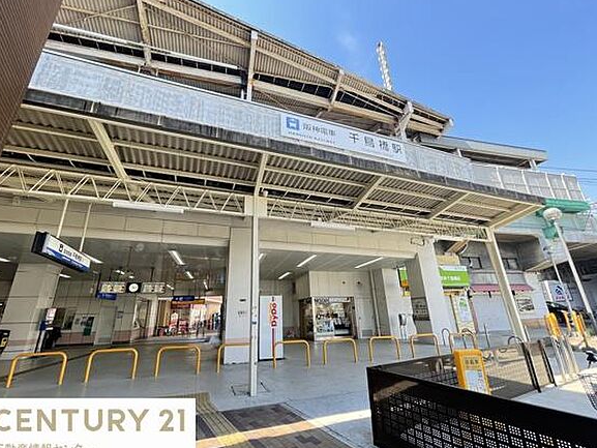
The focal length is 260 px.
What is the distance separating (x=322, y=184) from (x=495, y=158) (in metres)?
19.7

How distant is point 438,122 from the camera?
55.8ft

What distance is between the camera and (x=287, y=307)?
16.6m

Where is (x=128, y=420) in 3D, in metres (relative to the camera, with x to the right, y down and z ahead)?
(-2.00, 2.31, 2.96)

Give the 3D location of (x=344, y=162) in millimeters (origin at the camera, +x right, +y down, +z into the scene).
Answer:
(988, -1351, 5851)

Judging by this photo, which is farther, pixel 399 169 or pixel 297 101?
pixel 297 101

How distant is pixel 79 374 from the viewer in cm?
654

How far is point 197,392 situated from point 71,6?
14.0 m

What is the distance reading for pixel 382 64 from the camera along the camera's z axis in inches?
904

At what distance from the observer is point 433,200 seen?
8.62 m

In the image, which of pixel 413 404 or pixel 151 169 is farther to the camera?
pixel 151 169

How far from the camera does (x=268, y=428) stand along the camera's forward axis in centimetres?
336

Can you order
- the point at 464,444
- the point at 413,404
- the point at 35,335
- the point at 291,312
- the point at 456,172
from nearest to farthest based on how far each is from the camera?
the point at 464,444 < the point at 413,404 < the point at 456,172 < the point at 35,335 < the point at 291,312

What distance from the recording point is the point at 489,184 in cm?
835

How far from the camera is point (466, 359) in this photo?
11.7 feet

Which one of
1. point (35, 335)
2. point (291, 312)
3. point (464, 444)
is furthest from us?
point (291, 312)

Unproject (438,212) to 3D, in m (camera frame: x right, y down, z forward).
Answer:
(4.68, -0.38, 9.01)

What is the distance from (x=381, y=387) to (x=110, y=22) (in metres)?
15.1

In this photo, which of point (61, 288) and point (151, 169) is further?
point (61, 288)

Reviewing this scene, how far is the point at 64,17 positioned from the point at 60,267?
987cm

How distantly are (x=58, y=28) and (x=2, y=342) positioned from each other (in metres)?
12.0

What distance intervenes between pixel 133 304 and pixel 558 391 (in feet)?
60.1

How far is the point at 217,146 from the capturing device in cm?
551
